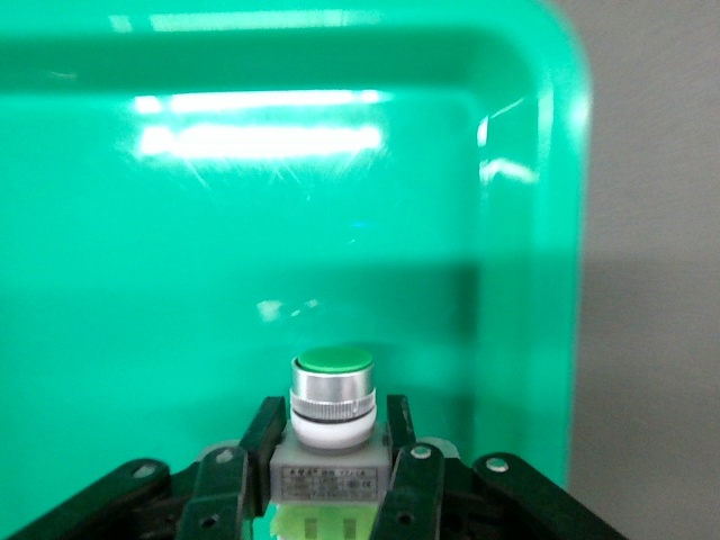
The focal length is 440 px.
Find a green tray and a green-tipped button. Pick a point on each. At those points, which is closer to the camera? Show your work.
Green tray: at (245, 185), depth ≈ 16.4 cm
Green-tipped button: at (333, 360), depth ≈ 13.9 cm
Compare the depths: 13.9 < 16.4
Closer to the camera: green-tipped button
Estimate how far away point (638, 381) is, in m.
0.17
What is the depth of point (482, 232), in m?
0.16
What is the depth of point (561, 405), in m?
0.14
